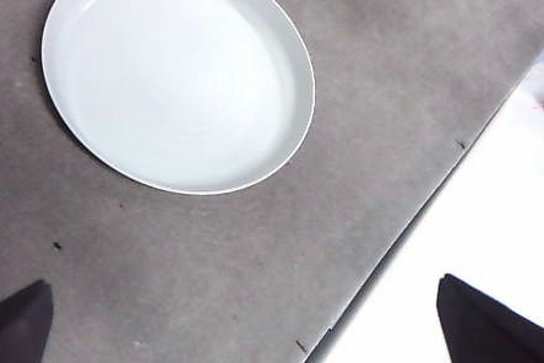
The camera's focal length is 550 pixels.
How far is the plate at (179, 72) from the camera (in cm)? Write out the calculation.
Real size ≈ 18.8 cm
Edges: (51, 8), (304, 135)
Size in the image = √((304 − 51)² + (135 − 8)²) = 283 px
Depth = focal length × real size / size in the image = 550 × 18.8 / 283 = 36.5 cm
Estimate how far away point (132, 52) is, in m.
0.381
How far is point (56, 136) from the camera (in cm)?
34.4
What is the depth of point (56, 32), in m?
0.358
